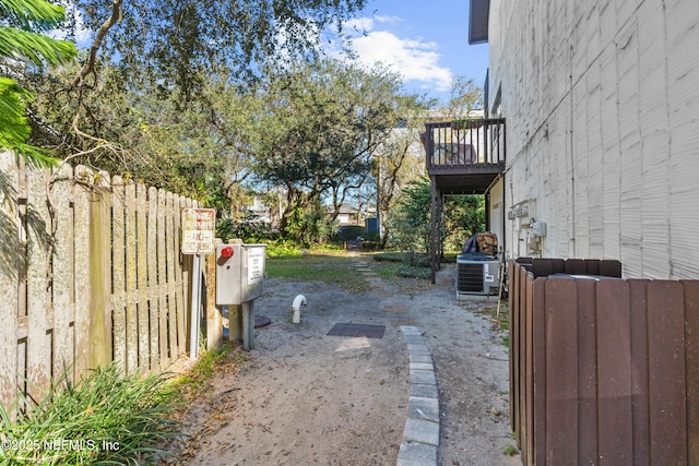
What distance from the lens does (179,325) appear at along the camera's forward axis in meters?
3.60

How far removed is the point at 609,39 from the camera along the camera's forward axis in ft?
8.00

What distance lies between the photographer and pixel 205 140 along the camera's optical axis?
551 inches

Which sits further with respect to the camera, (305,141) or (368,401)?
(305,141)

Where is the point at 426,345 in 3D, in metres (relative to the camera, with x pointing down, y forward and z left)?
(1.38, 4.31, -0.94)

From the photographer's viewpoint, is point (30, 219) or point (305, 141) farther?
point (305, 141)

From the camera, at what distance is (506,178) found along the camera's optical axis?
8.08 metres

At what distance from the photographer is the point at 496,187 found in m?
10.2

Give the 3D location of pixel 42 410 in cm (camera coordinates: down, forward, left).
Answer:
(103, 204, 178)

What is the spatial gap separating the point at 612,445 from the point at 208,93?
14251mm

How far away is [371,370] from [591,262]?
227cm

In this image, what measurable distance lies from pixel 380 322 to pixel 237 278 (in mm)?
2551

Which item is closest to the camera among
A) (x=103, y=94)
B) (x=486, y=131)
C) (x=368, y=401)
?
(x=368, y=401)

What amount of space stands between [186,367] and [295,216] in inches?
610

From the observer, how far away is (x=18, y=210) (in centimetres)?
198

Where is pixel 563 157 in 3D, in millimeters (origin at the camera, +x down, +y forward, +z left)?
(-768, 3588, -2176)

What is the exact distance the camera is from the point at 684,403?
1.32 meters

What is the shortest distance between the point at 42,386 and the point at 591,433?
288cm

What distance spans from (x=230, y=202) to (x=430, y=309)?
1474 centimetres

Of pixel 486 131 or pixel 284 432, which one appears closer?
pixel 284 432

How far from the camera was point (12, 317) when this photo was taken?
6.23 feet

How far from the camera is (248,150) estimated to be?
1627 cm

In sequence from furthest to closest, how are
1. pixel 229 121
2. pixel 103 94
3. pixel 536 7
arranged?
pixel 229 121 → pixel 103 94 → pixel 536 7
